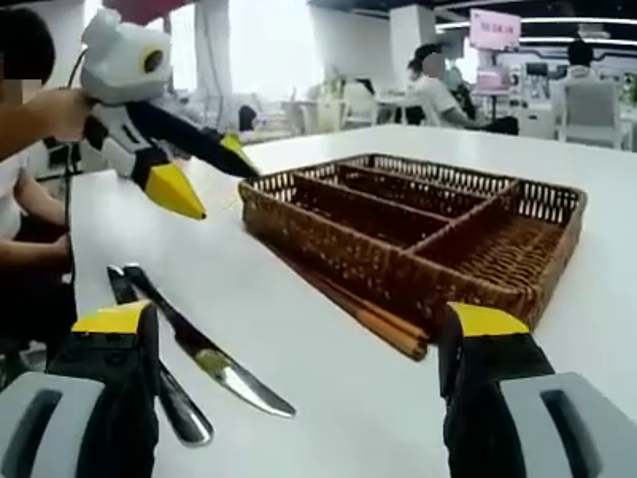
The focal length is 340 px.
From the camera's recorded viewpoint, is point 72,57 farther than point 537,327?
Yes

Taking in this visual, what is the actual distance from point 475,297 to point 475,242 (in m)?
0.138

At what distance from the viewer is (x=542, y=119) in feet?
6.854

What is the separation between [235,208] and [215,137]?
0.202 metres

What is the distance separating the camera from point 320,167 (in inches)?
18.88

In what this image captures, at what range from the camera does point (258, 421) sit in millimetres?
161

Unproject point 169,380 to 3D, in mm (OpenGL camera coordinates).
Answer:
(-87, -91, -180)

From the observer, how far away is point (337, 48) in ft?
15.479

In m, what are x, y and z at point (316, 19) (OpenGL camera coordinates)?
(0.026, 3.362, -4.430)

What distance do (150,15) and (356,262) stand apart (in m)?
0.963

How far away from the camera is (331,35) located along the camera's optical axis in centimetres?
461.7

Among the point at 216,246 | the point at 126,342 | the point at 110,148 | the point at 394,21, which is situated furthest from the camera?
the point at 394,21

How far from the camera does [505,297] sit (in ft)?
0.555

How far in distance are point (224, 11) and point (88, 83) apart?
4640 mm

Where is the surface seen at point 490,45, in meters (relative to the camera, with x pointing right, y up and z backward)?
(1.558, 1.586, -2.316)

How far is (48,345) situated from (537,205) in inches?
36.60

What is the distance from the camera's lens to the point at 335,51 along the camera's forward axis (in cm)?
471.6

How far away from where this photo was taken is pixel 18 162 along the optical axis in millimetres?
668

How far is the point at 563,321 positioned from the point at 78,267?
44.1 centimetres

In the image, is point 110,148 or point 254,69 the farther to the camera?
point 254,69

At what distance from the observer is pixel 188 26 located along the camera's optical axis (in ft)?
11.410

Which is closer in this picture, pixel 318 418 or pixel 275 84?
pixel 318 418

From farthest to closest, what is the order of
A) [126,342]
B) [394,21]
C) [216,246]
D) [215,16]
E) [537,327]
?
[394,21], [215,16], [216,246], [537,327], [126,342]
